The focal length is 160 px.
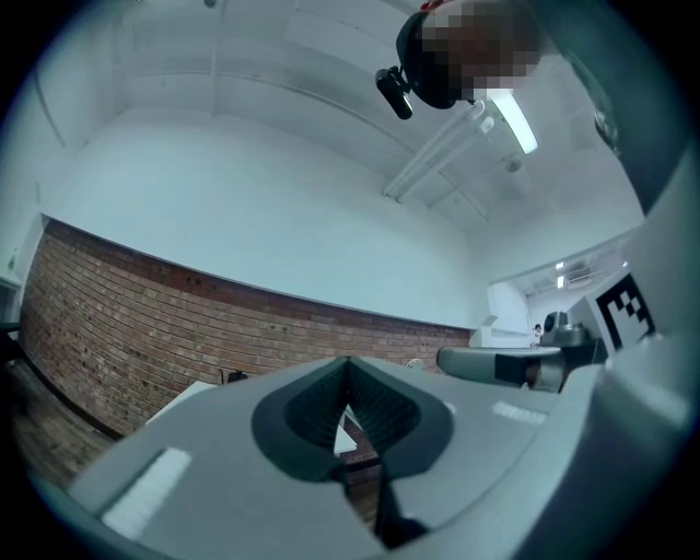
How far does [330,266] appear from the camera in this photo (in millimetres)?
1178

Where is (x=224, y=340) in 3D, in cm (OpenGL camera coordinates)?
(-77.7, -38.0, -85.2)

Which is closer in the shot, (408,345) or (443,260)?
(408,345)

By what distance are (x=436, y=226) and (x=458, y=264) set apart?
61.8 centimetres

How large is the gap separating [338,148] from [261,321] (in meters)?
1.852

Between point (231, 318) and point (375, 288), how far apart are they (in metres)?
1.057

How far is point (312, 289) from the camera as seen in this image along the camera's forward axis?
3.513 ft

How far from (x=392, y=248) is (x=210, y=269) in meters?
1.433

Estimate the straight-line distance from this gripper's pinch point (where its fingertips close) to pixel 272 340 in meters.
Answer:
1.077

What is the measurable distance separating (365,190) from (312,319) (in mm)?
1356

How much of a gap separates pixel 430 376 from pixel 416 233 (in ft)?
6.372

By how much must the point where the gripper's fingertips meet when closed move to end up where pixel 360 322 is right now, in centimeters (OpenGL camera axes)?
(7.8, -29.3, -121.2)

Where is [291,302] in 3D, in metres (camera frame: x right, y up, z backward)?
(-0.408, -0.160, -1.117)

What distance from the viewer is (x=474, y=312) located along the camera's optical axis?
2.031 meters

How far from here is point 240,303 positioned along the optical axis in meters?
0.957

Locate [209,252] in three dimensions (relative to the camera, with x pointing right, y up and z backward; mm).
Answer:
(-848, 167, -819)

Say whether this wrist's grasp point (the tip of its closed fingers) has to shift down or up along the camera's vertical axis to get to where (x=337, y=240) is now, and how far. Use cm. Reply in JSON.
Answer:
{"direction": "up", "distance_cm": 36.2}

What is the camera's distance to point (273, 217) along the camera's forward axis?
1.069 m

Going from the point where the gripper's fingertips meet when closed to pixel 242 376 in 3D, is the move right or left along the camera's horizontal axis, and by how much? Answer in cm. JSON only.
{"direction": "left", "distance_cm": 57.4}

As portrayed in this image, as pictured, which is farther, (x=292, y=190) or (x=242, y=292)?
(x=292, y=190)

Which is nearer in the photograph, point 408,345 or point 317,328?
point 317,328

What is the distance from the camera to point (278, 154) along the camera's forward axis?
1216mm

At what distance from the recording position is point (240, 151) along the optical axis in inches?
41.35

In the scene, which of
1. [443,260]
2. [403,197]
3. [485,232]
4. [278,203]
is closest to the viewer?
[278,203]

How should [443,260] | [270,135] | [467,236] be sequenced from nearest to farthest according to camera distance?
[270,135], [443,260], [467,236]

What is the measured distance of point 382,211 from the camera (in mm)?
1609

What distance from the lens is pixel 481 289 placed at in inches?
82.43
